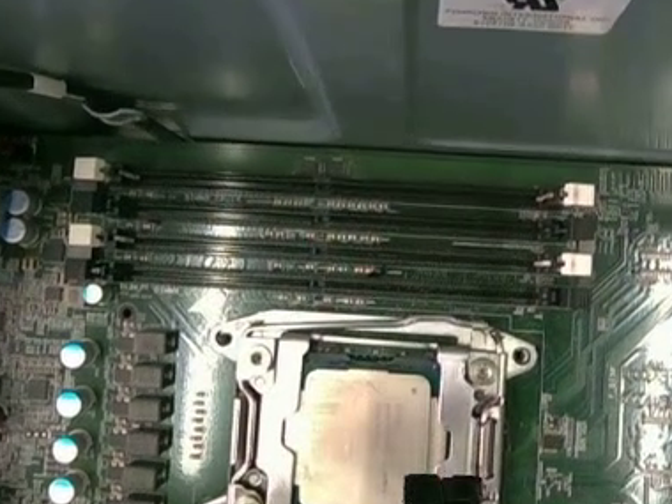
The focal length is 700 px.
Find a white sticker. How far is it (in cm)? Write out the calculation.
Location: (520, 9)
Edges: (439, 6), (619, 15)
Span in the image = √((619 − 439)² + (15 − 6)²) = 180 px
True span ≈ 3.0 cm
Distance from the camera = focal length × true span / span in the image = 700 × 3.0 / 180 = 11.7 cm
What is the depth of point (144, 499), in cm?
21.4
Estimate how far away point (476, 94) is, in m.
0.17
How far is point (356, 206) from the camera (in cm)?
22.3
